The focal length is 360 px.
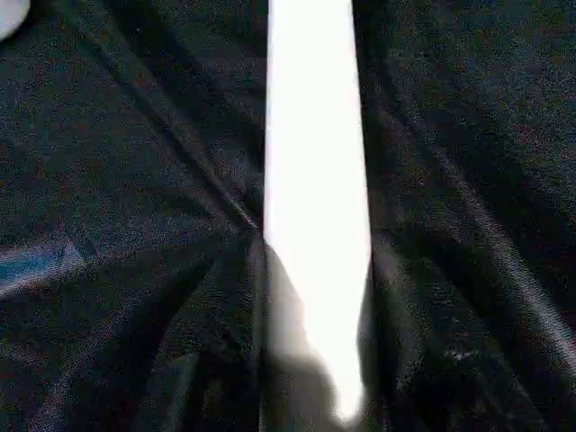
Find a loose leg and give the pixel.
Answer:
[310, 161]

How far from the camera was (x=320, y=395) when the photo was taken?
0.084m
